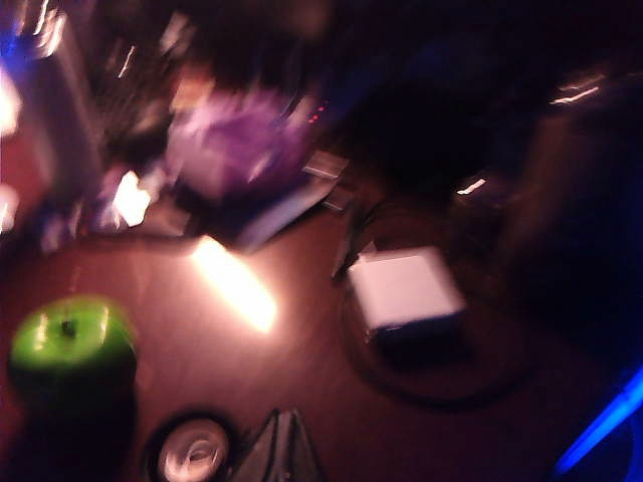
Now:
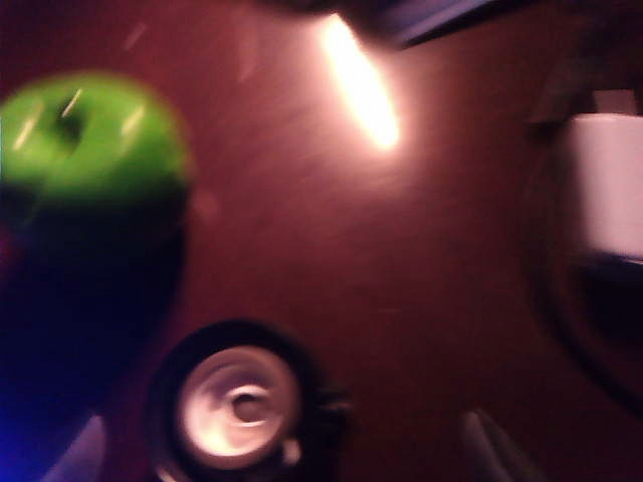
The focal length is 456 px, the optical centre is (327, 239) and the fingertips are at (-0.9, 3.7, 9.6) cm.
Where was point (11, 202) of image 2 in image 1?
[39, 380]
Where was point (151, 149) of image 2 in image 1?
[118, 334]
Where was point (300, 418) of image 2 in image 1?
[228, 450]
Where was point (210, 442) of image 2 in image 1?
[181, 476]
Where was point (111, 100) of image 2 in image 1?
[90, 310]
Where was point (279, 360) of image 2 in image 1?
[211, 422]
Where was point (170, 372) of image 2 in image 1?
[149, 451]
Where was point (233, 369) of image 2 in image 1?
[186, 434]
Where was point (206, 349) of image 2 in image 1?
[168, 431]
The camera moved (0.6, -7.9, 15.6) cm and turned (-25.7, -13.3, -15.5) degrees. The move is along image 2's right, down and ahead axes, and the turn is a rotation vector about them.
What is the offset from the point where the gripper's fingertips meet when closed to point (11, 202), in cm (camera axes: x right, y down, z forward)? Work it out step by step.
Same point in image 1: (39, 380)
Lens distortion: small
Without the rotation = (39, 380) rotated by (25.7, 13.3, 15.5) degrees = (173, 109)
Disparity in x = 173 - 11 = 162 px
Pixels from centre = 173 - 327 = -154 px
Depth = (focal length × move right - pixels from centre × move ahead) / disparity = (456 × 0.6 - (-154) × 15.6) / 162 = (273.6 - (-2402.4)) / 162 = 2676 / 162 = 16.5 cm
Right of the camera = (x - centre x) × depth / focal length = (11 - 327) × 16.5 / 456 = -11.4 cm
Down from the camera = (y - centre y) × depth / focal length = (202 - 239) × 16.5 / 456 = -1.3 cm
Offset = (right, down, depth) - fingertips = (-11.4, -1.3, 16.5) - (-0.9, 3.7, 9.6) = (-10.5, -5.0, 6.9) cm
Between the fingers? no
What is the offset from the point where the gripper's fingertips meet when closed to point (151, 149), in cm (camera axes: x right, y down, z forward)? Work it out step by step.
Same point in image 1: (118, 334)
Lens distortion: small
Without the rotation = (118, 334) rotated by (25.7, 13.3, 15.5) degrees = (242, 84)
Disparity in x = 242 - 151 = 91 px
Pixels from centre = 242 - 327 = -85 px
Depth = (focal length × move right - pixels from centre × move ahead) / disparity = (456 × 0.6 - (-85) × 15.6) / 91 = (273.6 - (-1326)) / 91 = 1599.6 / 91 = 17.6 cm
Right of the camera = (x - centre x) × depth / focal length = (151 - 327) × 17.6 / 456 = -6.8 cm
Down from the camera = (y - centre y) × depth / focal length = (149 - 239) × 17.6 / 456 = -3.5 cm
Offset = (right, down, depth) - fingertips = (-6.8, -3.5, 17.6) - (-0.9, 3.7, 9.6) = (-5.9, -7.2, 8.0) cm
Between the fingers? no
